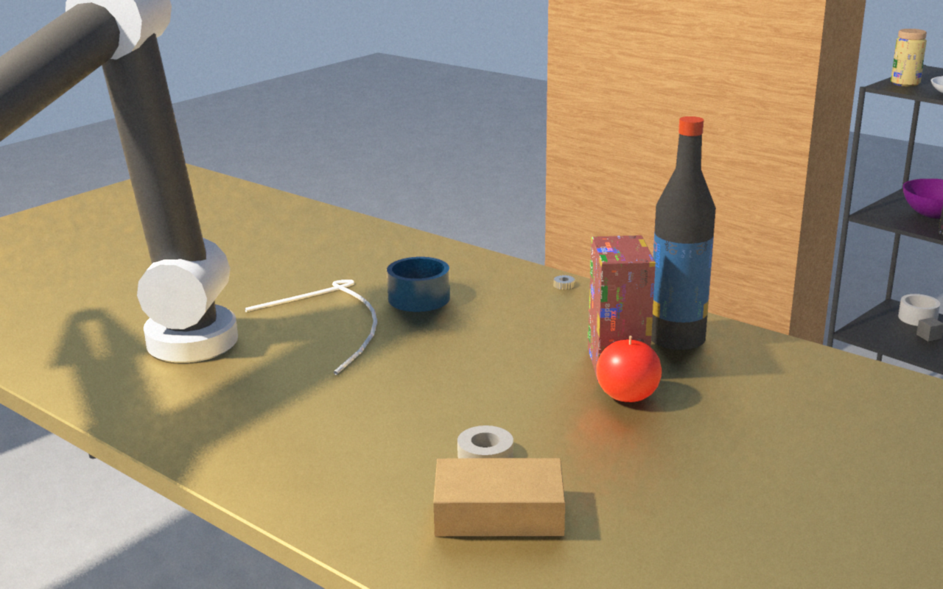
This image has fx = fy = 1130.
I want the one farther from the camera, the bottle @ 684,247 or the surface at 851,179.
The surface at 851,179.

Checking: how far is the box @ 619,292 from my camera right now?
1.36 metres.

From the camera's point of view, is the gear @ 563,282 or the surface at 373,457 farther away?
The gear @ 563,282.

Distance of the surface at 647,393 from the lens?
1.34 metres.

Report the depth value at the surface at 376,62.
7.29 metres.

